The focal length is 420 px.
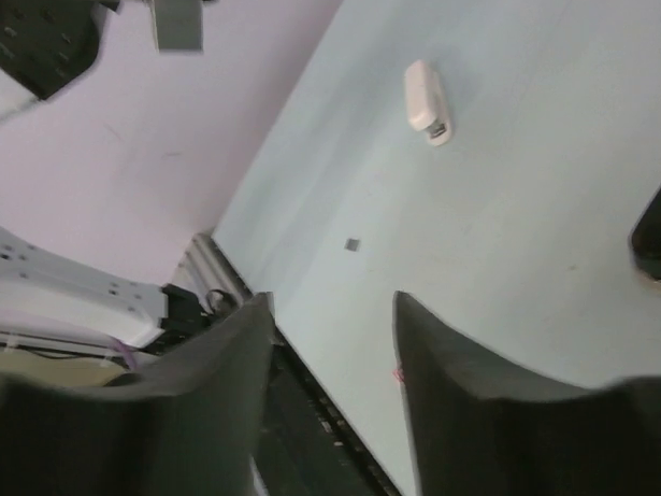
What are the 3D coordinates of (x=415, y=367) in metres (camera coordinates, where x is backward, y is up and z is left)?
(-0.086, -0.025, -0.018)

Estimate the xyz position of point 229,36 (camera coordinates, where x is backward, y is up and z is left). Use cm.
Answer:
(-69.1, 34.8, 16.6)

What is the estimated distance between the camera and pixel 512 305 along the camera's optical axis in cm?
35.4

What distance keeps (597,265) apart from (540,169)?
10.3 centimetres

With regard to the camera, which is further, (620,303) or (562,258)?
(562,258)

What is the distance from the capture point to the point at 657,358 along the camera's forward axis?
27.1 cm

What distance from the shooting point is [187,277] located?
0.824 metres

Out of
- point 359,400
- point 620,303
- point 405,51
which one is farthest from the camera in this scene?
point 405,51

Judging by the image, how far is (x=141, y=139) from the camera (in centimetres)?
69.2

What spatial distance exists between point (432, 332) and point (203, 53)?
2.334 ft

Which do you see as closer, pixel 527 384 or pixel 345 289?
pixel 527 384

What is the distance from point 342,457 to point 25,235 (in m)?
0.601

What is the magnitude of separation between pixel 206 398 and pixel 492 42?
0.512 meters

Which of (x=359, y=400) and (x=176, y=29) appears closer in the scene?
(x=176, y=29)

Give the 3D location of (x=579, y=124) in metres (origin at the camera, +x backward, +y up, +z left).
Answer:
(-0.360, 0.108, -0.217)

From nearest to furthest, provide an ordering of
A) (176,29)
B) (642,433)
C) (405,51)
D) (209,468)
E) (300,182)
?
(642,433), (209,468), (176,29), (405,51), (300,182)

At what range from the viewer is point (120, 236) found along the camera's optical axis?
742mm

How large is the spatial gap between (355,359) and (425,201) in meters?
0.190

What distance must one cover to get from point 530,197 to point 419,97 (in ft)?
0.542

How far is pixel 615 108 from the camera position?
0.343 m

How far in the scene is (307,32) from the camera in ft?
2.461

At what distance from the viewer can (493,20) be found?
1.543 ft

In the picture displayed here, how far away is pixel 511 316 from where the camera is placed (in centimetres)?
35.1
